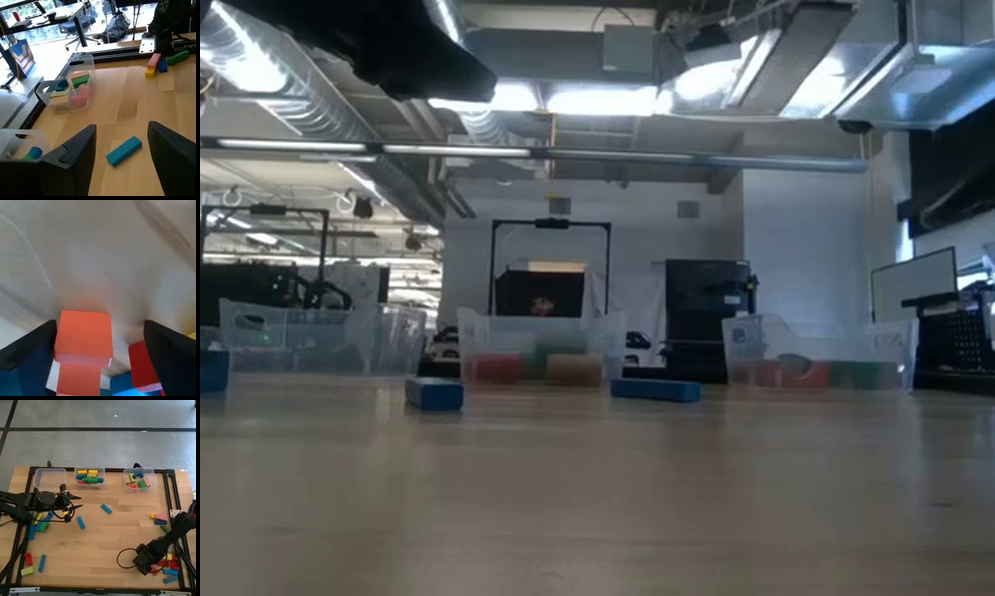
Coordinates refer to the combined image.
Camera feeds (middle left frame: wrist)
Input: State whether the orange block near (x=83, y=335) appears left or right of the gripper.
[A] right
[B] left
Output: [B] left
